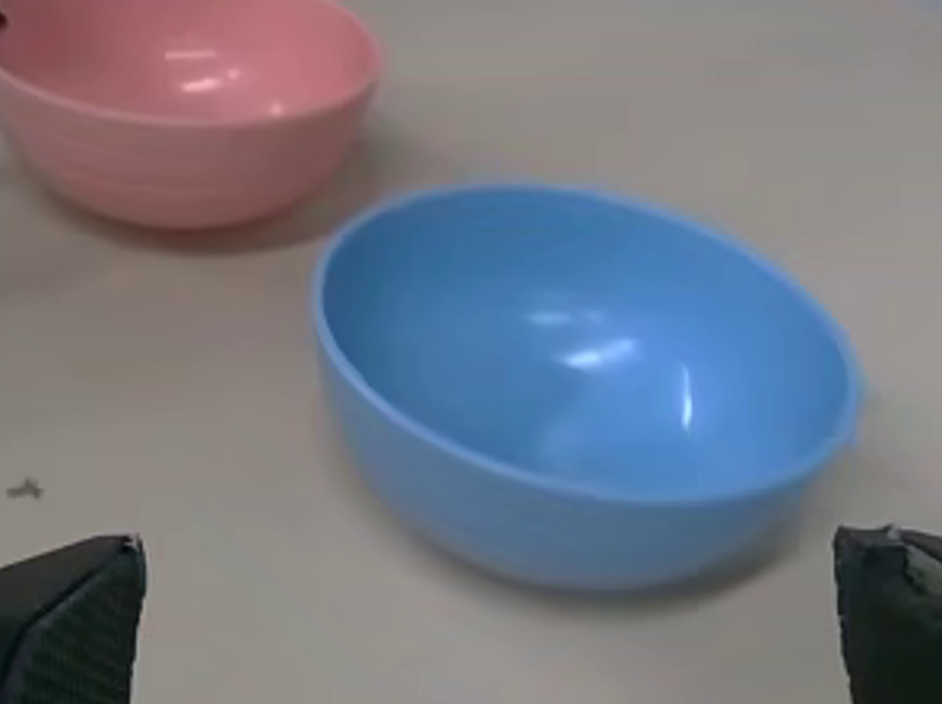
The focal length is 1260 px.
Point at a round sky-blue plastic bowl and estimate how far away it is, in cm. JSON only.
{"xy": [585, 382], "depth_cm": 34.0}
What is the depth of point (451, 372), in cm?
33.2
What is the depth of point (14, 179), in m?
0.399
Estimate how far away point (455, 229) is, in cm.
33.6
